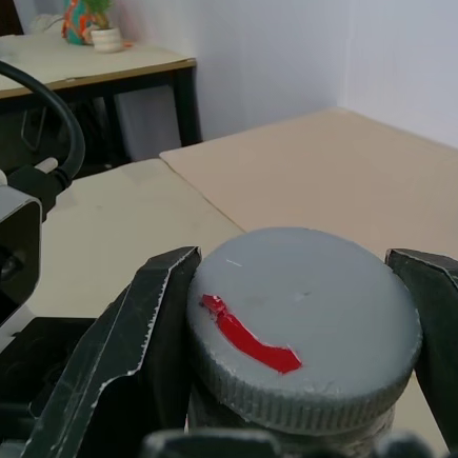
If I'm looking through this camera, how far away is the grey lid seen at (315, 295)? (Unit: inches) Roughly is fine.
Approximately 3 inches.
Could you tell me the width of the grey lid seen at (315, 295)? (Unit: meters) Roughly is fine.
0.04 meters wide.
